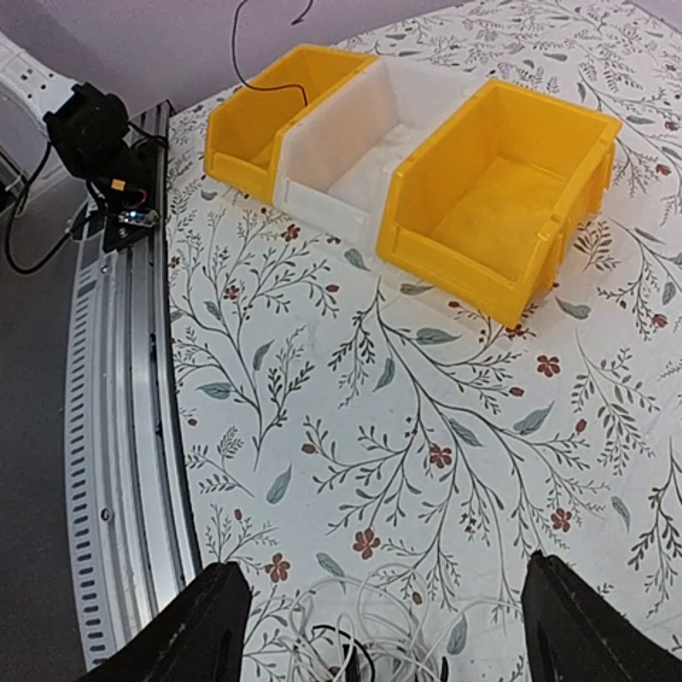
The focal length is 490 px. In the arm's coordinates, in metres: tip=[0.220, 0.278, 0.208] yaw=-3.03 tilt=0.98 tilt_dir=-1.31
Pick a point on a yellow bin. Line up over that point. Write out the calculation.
Yellow bin: at (489, 202)
Going straight down, the gripper lands at: (454, 586)
Gap right in the image ≈ 0.056 m
Gap up in the image ≈ 0.293 m
Image right, in the arm's axes = (cos(yaw), sin(yaw)) = (cos(-3.03), sin(-3.03)) = (-0.994, -0.111)
Image up, in the arm's axes = (-sin(yaw), cos(yaw)) = (0.111, -0.994)
Move = gap right × image right + gap up × image up = 0.056 × (-0.994, -0.111) + 0.293 × (0.111, -0.994) = (-0.023, -0.297) m
New position = tip + move = (0.220, 0.278) + (-0.023, -0.297) = (0.197, -0.019) m
Length of the move = √((-0.023)² + (-0.297)²) = 0.298 m
Lined up to begin with (within 0.02 m)? 0.298 ≥ 0.02, so no
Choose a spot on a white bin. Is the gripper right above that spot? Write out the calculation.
White bin: at (343, 152)
Going straight down, the gripper lands at: (454, 586)
Gap right in the image ≈ -0.068 m
Gap up in the image ≈ 0.369 m
Image right, in the arm's axes = (cos(yaw), sin(yaw)) = (cos(-3.03), sin(-3.03)) = (-0.994, -0.111)
Image up, in the arm's axes = (-sin(yaw), cos(yaw)) = (0.111, -0.994)
Move = gap right × image right + gap up × image up = -0.068 × (-0.994, -0.111) + 0.369 × (0.111, -0.994) = (0.109, -0.359) m
New position = tip + move = (0.220, 0.278) + (0.109, -0.359) = (0.329, -0.081) m
Length of the move = √(0.109² + (-0.359)²) = 0.375 m
Lined up (within 0.02 m)? 0.375 ≥ 0.02, so no
